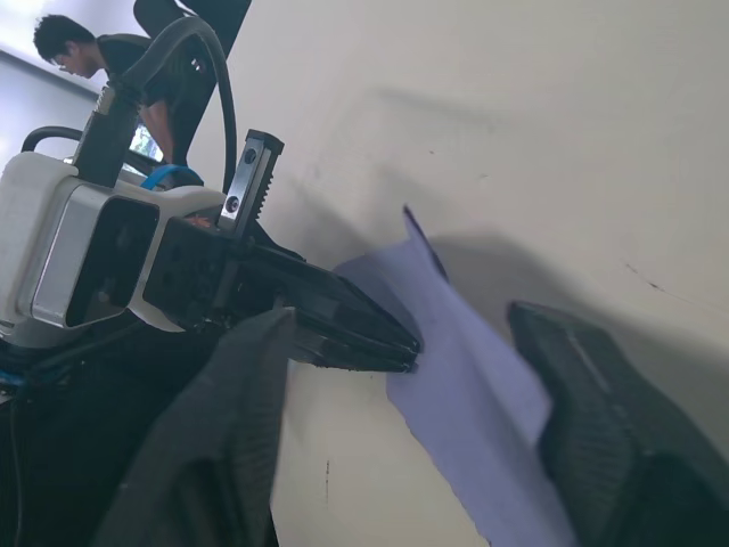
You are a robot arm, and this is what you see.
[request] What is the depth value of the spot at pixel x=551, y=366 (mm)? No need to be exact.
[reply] 74 mm
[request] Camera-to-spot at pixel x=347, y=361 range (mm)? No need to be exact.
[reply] 156 mm
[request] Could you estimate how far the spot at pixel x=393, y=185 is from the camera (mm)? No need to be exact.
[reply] 202 mm
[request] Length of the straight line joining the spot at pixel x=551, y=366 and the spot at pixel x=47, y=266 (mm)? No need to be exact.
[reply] 135 mm
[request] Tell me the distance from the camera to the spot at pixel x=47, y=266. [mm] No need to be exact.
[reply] 127 mm
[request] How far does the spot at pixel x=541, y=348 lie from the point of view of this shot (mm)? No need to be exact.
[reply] 78 mm
